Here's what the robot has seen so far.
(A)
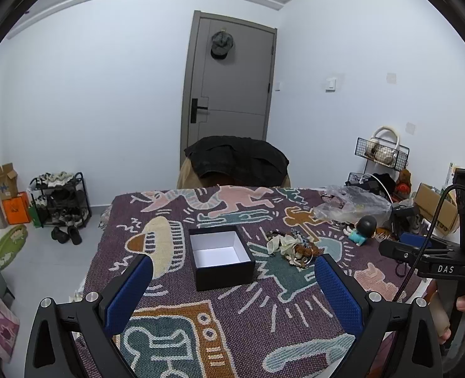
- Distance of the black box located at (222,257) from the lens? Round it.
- Approx. 0.39 metres.
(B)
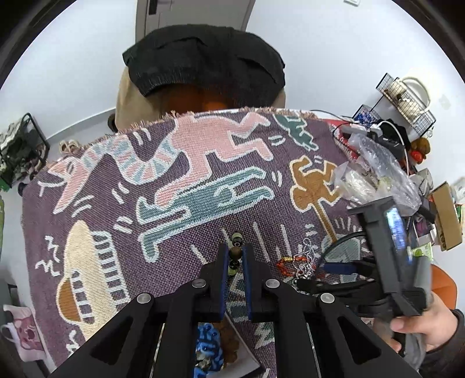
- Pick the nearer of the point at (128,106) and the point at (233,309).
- The point at (233,309).
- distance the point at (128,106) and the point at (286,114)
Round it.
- Approx. 0.41 metres.
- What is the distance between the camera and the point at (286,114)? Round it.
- Approx. 0.41 metres.
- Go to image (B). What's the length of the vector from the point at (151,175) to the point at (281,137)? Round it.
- Approx. 0.27 metres.
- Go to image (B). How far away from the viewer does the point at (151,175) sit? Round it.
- Approx. 0.26 metres.
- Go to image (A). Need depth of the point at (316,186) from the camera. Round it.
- Approx. 1.34 metres.
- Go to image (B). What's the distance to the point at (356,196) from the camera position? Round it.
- Approx. 0.30 metres.
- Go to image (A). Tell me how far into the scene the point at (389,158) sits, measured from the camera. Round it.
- Approx. 0.69 metres.
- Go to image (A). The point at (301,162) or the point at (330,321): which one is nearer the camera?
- The point at (330,321).
